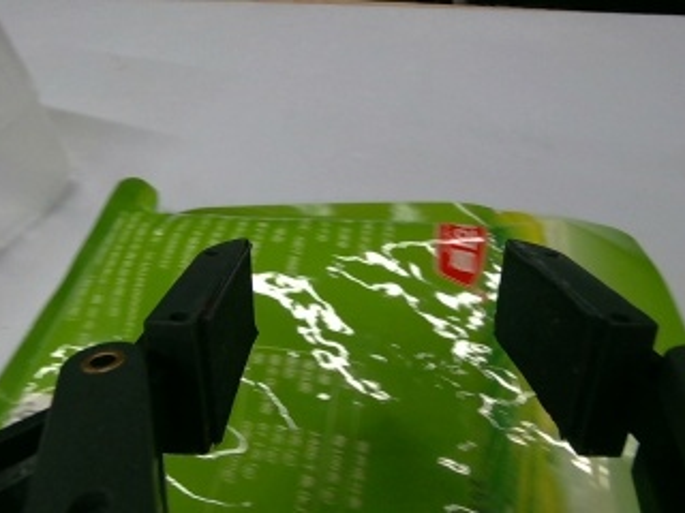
### depth of pixel (272,90)
Give it in centimeters. Answer in a sentence.
Judging by eye, pixel (272,90) is 30.2 centimetres from the camera.

### Looking at this photo, what's the depth of the packet at pixel (354,362)? Give it in centimeters. Answer in a sentence.
From the viewpoint of this photo, the packet at pixel (354,362) is 14.4 centimetres away.

### From where this photo was taken, how far away is pixel (681,105)? Give it in centimeters. Answer in a sentence.
Measured from the camera, pixel (681,105) is 26.3 centimetres away.

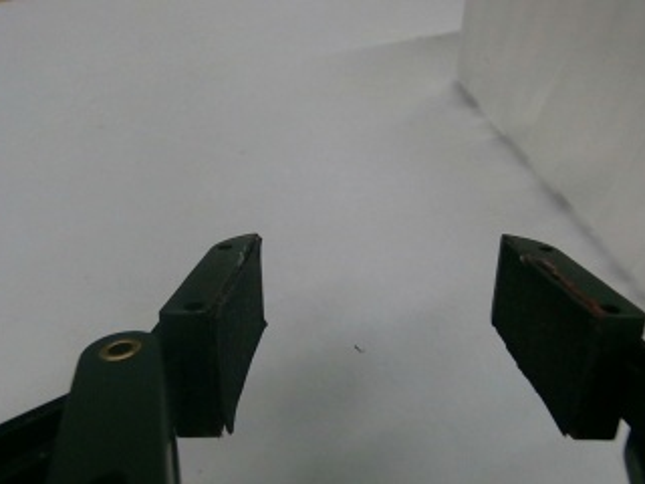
### depth of the tray wall at pixel (613,111)
Give it in centimeters. Answer in a sentence.
Judging by eye, the tray wall at pixel (613,111) is 16.7 centimetres from the camera.

### Looking at this photo, what's the depth of pixel (250,464)? Give it in centimeters. Answer in a sentence.
From the viewpoint of this photo, pixel (250,464) is 14.1 centimetres away.

### From where this photo was taken, how far away is pixel (406,122)? Give it in centimeters. Answer in a sentence.
Measured from the camera, pixel (406,122) is 24.2 centimetres away.

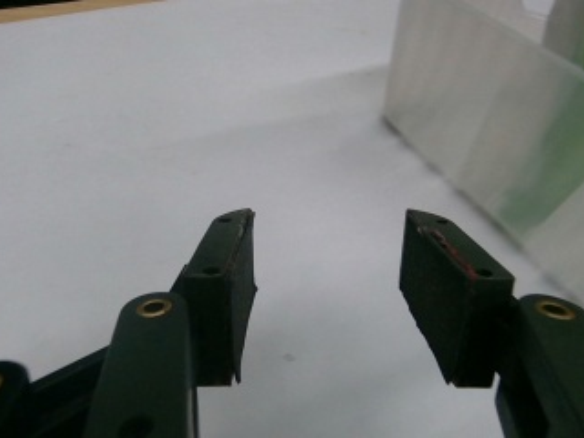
### depth of the bin wall at pixel (531,137)
Give it in centimeters. Answer in a sentence.
Judging by eye, the bin wall at pixel (531,137) is 17.1 centimetres from the camera.

### Looking at this photo, what's the depth of pixel (457,391)? Give it in centimeters. Answer in a sentence.
From the viewpoint of this photo, pixel (457,391) is 16.3 centimetres away.

### From where this photo was taken, how far away is pixel (10,322)? Give it in centimeters. Answer in a sentence.
Measured from the camera, pixel (10,322) is 17.1 centimetres away.

